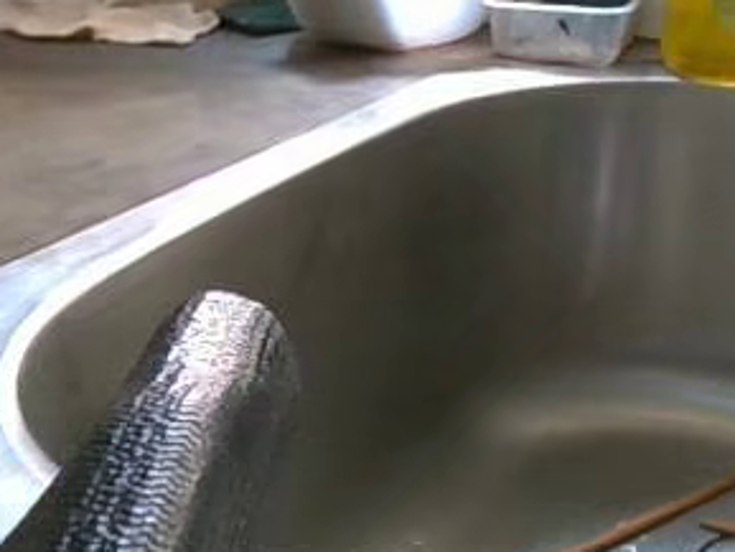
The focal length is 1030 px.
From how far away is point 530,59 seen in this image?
58.3cm

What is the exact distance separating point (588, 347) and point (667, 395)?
0.178ft

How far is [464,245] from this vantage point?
0.527 metres

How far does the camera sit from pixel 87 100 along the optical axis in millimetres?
518

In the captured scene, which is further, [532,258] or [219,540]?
[532,258]

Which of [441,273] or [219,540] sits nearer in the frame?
[219,540]

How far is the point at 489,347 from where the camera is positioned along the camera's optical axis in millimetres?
560

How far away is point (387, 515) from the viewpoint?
49.4cm

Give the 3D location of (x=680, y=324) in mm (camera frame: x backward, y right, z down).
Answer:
(-586, 180, 28)

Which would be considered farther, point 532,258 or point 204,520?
point 532,258

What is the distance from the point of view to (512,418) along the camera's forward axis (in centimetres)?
57.0

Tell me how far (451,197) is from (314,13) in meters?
0.170

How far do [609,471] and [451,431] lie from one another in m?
0.091

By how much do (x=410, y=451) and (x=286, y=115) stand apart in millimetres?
175

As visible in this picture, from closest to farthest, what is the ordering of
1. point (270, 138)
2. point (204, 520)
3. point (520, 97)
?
point (204, 520) < point (270, 138) < point (520, 97)

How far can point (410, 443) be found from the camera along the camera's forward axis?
517 millimetres

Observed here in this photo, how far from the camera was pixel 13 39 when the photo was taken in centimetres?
66.5

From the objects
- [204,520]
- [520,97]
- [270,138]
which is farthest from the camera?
[520,97]

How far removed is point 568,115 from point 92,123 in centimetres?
24.2

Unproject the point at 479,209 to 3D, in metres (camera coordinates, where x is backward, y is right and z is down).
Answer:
(-0.529, 0.058, -0.034)

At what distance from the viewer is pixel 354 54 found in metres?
0.607

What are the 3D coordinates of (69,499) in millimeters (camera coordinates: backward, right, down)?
(-68, -19, 14)
